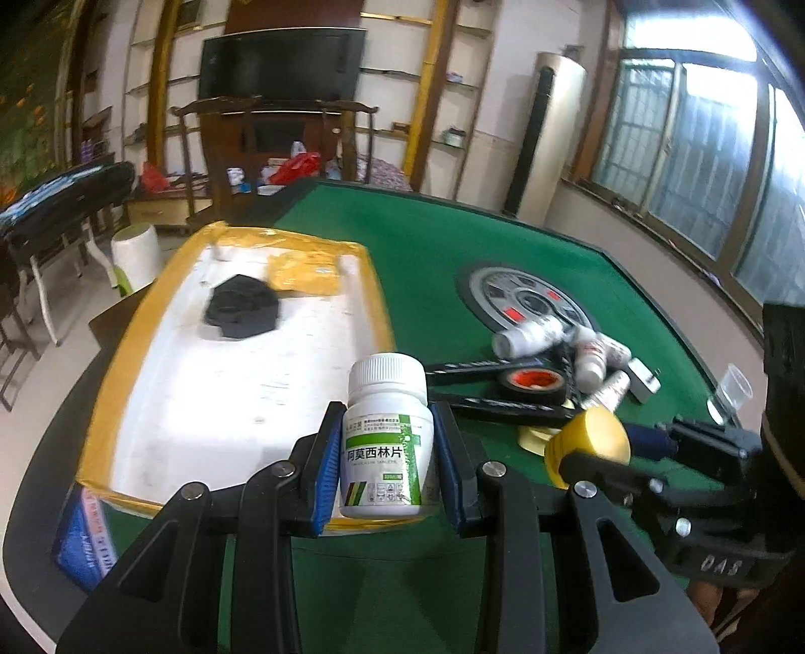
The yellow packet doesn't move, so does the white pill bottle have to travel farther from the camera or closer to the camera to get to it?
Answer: farther
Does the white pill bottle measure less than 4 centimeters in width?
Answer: yes
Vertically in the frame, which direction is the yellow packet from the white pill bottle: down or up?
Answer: up
